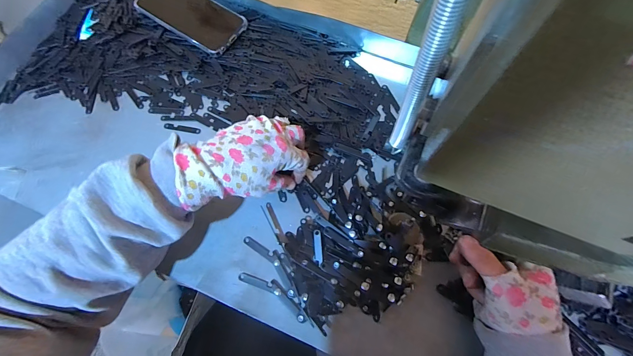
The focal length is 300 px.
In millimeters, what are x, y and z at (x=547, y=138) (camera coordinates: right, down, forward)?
(68, -12, 89)

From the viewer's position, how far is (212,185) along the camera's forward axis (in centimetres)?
28.3

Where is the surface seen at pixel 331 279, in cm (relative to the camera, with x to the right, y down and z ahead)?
(1.6, 10.8, 32.0)

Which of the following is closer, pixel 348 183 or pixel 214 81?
pixel 348 183

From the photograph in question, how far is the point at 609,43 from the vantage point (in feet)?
0.200

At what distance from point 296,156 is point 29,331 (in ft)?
0.857

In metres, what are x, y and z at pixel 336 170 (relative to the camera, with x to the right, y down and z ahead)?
(0.027, -0.009, 0.394)

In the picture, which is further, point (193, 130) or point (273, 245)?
point (193, 130)

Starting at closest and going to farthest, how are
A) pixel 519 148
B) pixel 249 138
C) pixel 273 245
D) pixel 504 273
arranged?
1. pixel 519 148
2. pixel 504 273
3. pixel 249 138
4. pixel 273 245

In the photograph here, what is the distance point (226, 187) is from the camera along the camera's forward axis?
0.292 m

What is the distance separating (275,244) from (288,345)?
29.6 centimetres

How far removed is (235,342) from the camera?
0.519 metres

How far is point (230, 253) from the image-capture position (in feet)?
1.164

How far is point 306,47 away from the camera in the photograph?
45.3 cm

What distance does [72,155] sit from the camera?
0.403m

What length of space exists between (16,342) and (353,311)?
28.4 cm

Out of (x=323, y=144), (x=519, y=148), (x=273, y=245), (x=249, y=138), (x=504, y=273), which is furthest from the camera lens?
(x=323, y=144)

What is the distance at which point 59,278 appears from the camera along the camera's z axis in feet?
0.805

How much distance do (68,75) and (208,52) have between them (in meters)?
0.213

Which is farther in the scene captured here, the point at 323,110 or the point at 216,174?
the point at 323,110

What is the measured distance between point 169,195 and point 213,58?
0.257m

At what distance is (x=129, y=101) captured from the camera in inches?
17.16

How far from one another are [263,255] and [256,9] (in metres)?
0.380
